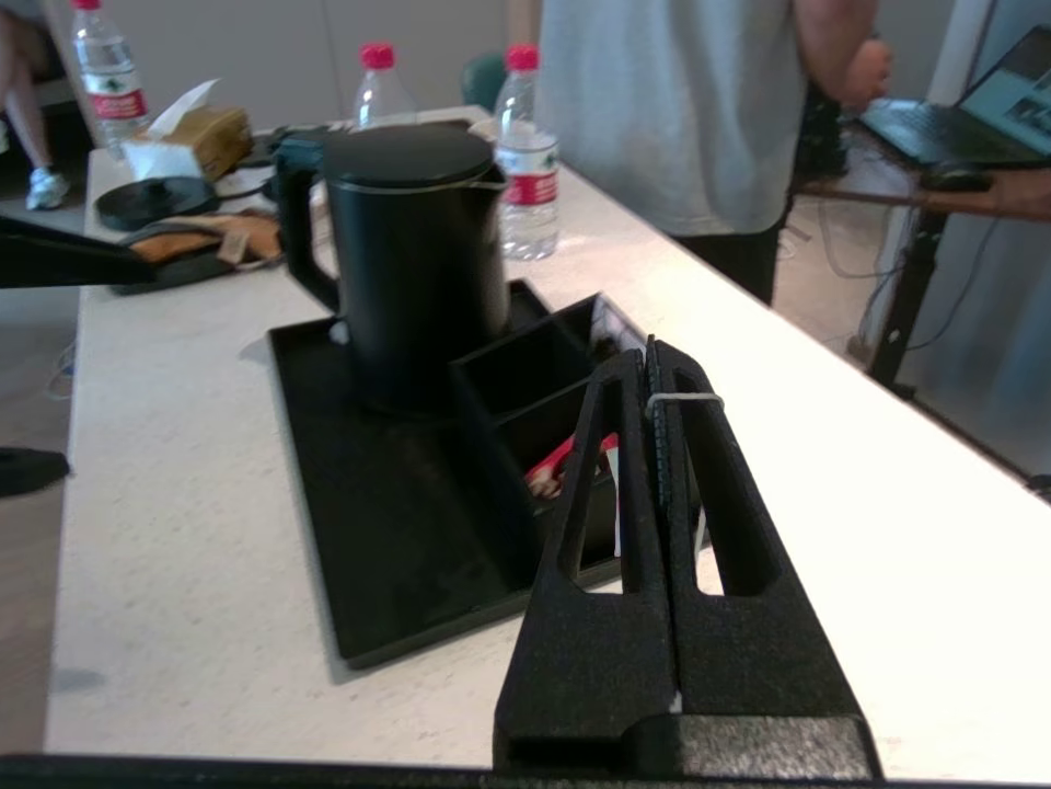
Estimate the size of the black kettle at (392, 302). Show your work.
Physical span ≈ 21.3 cm
Edge pixels: (388, 127), (396, 412)
Span in the image = √((396 - 388)² + (412 - 127)²) = 285 px
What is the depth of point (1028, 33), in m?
1.390
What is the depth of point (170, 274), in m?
0.716
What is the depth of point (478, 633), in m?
0.407
